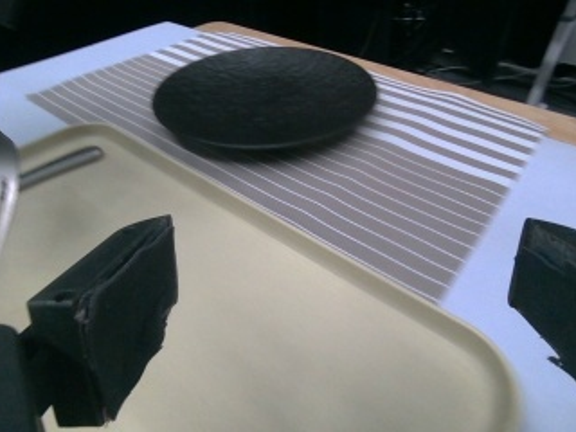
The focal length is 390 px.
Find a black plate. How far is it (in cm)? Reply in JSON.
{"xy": [269, 98], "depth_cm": 38.3}
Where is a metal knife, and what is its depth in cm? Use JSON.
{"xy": [85, 155], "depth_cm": 31.3}
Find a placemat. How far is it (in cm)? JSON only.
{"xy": [395, 193], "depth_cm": 28.7}
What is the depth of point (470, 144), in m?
0.334
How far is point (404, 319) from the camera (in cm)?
20.6
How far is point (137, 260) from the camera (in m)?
0.073
